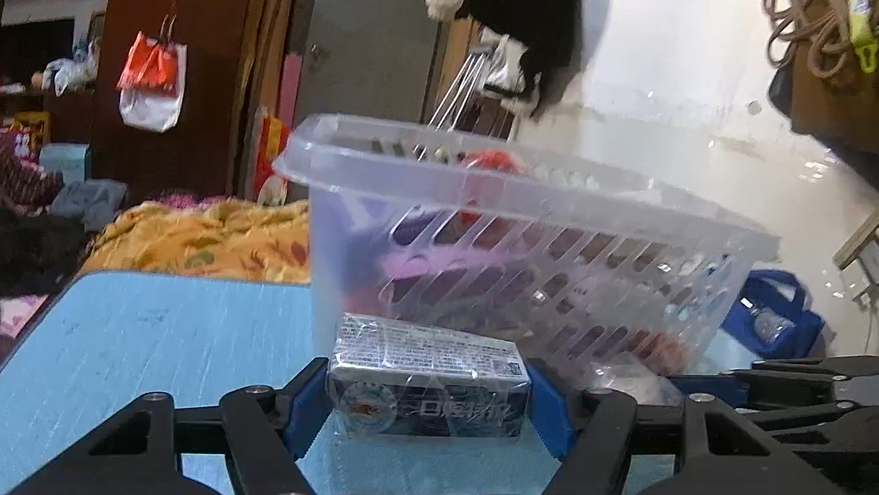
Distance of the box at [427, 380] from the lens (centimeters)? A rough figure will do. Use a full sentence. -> The box at [427, 380] is at a depth of 13 centimeters.
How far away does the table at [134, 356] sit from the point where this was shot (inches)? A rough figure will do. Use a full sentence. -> The distance between the lens and the table at [134, 356] is 9 inches.
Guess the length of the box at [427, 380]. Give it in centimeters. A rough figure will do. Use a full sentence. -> Lengthwise, the box at [427, 380] comes in at around 6 centimeters.
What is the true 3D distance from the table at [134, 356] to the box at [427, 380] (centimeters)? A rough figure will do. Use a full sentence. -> The table at [134, 356] and the box at [427, 380] sit about 19 centimeters from each other.
